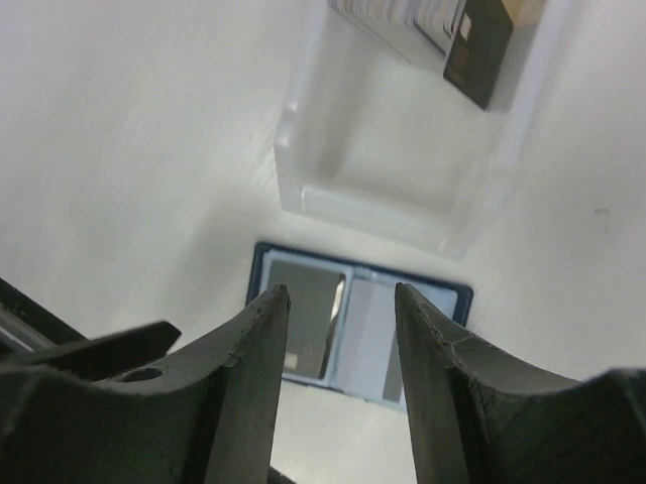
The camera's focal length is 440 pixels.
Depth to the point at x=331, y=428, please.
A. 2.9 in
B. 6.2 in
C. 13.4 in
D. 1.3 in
C
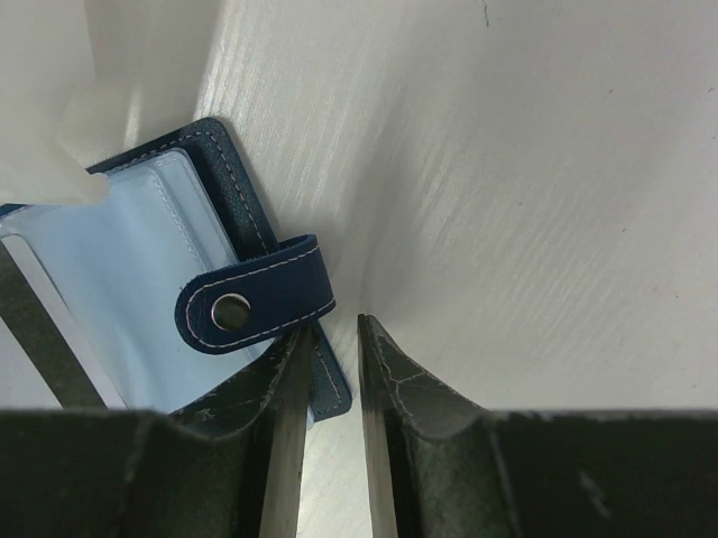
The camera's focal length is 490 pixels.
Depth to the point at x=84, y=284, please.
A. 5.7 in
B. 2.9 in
A
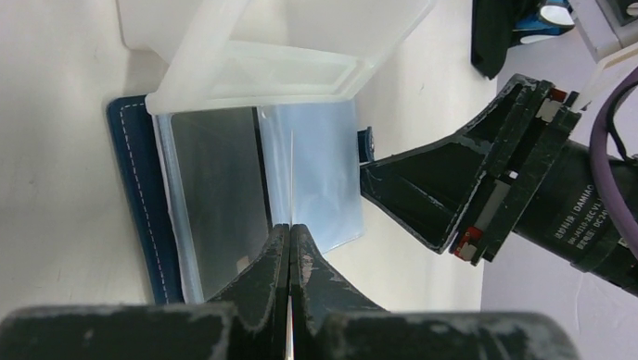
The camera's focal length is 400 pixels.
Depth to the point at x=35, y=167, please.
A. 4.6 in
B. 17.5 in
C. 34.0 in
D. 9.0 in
A
